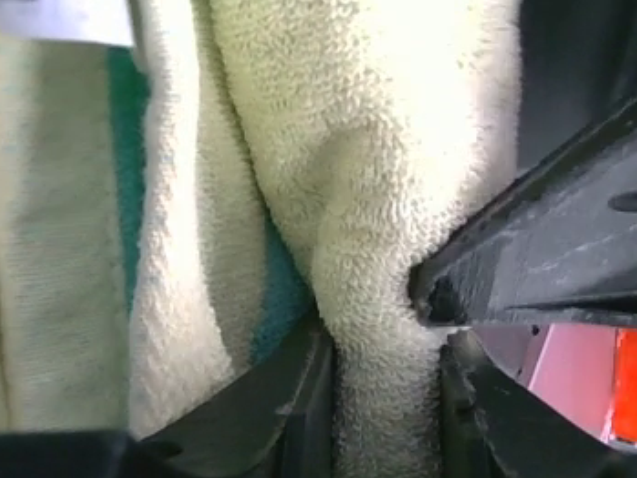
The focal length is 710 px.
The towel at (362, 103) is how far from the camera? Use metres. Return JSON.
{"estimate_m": 0.110}
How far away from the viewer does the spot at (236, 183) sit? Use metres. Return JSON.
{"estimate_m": 0.125}
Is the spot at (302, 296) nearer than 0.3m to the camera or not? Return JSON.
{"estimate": true}
